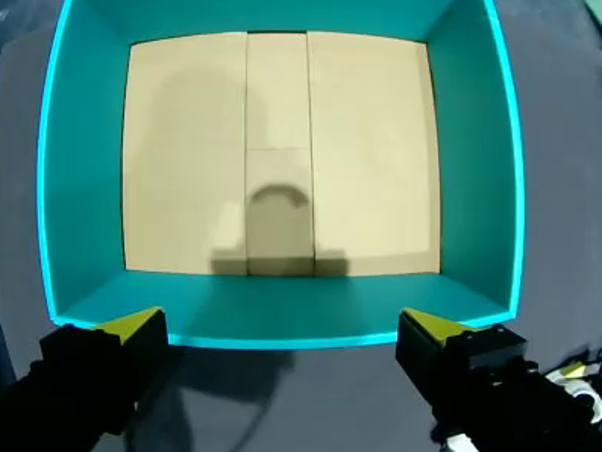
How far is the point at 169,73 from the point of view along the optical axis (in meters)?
0.305

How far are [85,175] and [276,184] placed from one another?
19.0cm

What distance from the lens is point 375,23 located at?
0.936 feet

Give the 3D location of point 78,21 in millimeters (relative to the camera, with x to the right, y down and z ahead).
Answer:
(-197, -174, 188)

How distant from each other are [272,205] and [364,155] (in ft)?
0.358

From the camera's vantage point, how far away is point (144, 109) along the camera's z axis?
1.012ft

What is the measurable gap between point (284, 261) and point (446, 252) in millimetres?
175

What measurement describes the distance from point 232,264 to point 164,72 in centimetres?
22.6

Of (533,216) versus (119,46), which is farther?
(533,216)

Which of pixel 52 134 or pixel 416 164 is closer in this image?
pixel 52 134

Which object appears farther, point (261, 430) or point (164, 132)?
point (261, 430)

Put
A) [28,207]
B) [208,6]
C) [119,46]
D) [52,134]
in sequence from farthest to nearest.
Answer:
1. [28,207]
2. [119,46]
3. [208,6]
4. [52,134]

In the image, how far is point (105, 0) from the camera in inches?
7.99

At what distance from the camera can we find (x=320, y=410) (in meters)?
0.355

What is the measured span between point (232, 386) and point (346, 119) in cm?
33.2

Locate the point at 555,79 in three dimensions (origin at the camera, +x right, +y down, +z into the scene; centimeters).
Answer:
(38.4, -20.7, 32.8)

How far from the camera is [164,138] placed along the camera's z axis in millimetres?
313

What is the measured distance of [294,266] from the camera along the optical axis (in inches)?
13.06

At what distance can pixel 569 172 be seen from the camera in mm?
344

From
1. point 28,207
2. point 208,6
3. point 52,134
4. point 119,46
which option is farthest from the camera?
point 28,207

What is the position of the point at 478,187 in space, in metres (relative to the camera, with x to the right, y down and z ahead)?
(0.159, -0.032, 0.255)

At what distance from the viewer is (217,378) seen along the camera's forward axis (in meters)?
0.345

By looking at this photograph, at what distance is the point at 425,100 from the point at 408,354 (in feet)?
0.998
